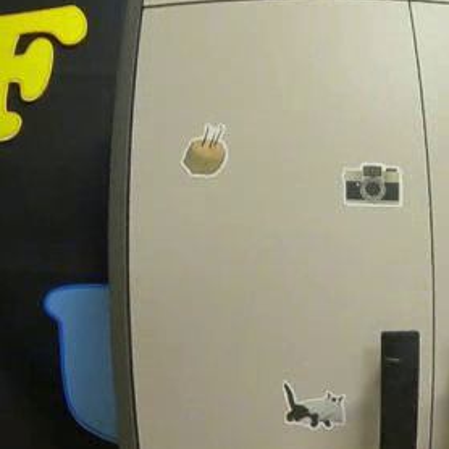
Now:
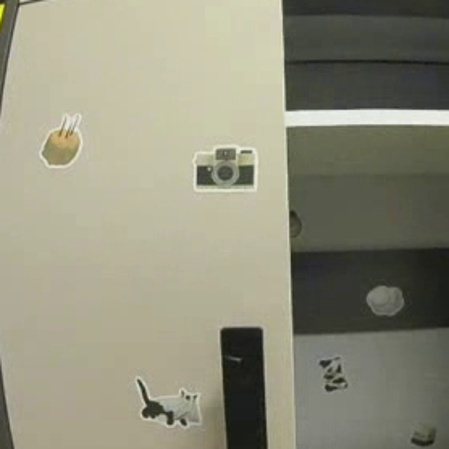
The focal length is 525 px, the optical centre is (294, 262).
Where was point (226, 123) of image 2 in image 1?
[370, 141]
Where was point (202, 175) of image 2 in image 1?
[351, 189]
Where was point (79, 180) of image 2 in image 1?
[224, 189]
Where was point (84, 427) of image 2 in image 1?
[222, 433]
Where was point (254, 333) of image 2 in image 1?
[411, 336]
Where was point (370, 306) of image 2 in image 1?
out of view
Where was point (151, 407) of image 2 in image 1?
[296, 411]
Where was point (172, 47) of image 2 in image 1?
[313, 65]
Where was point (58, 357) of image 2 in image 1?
[199, 365]
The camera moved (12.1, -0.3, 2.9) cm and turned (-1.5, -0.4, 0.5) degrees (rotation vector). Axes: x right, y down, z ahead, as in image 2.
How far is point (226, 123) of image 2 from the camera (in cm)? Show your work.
In image 1: (370, 141)
Lens distortion: too large to triangulate
Depth by eye ≈ 39.8 cm
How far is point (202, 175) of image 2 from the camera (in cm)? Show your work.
In image 1: (351, 189)
Lens distortion: too large to triangulate
Depth by eye ≈ 39.8 cm
